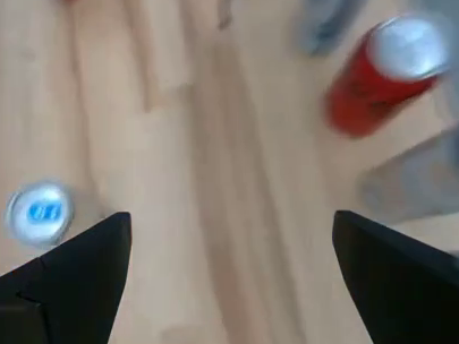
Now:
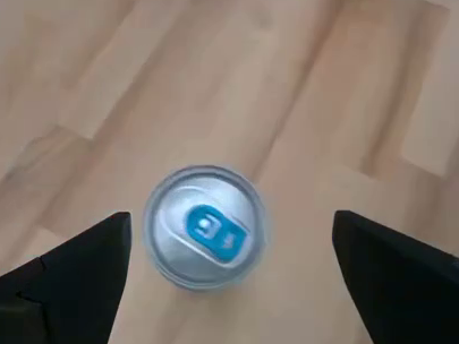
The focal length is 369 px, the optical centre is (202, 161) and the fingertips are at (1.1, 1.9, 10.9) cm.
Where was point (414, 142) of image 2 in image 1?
[164, 69]
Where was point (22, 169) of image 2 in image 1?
out of view
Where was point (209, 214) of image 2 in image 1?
[39, 204]
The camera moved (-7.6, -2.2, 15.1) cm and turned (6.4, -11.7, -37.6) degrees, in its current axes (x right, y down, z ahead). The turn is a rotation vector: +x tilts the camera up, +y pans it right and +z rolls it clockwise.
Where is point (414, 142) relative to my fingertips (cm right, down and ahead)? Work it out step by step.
Same point in image 1: (164, 69)
Lens distortion: small
Without the rotation = (164, 69) rotated by (-6.4, 11.7, 37.6) degrees = (285, 128)
Disparity in x = 285 - 414 = -129 px
Pixels from centre = 285 - 202 = 83 px
Depth = (focal length * move right - pixels from centre * move ahead) / disparity = (369 * (-7.6) - 83 * 15.1) / (-129) = (-2804.4 - 1253.3) / (-129) = -4057.7 / (-129) = 31.5 cm
Right of the camera ≈ 18.3 cm
Down from the camera ≈ -1.7 cm
From the fingertips = (right, down, depth) - fingertips = (18.3, -1.7, 31.5) - (1.1, 1.9, 10.9) = (17.2, -3.6, 20.6) cm
Between the fingers? no
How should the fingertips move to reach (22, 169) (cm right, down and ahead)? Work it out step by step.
Same point in image 1: out of view, so can't triangulate
Depth ≈ 30.4 cm
Right of the camera = (x - centre x) * depth / focal length = (22 - 202) * 30.4 / 369 = -14.8 cm
Down from the camera = (y - centre y) * depth / focal length = (169 - 161) * 30.4 / 369 = 0.7 cm
From the fingertips = (right, down, depth) - fingertips = (-14.8, 0.7, 30.4) - (1.1, 1.9, 10.9) = (-15.9, -1.2, 19.5) cm
Between the fingers? no
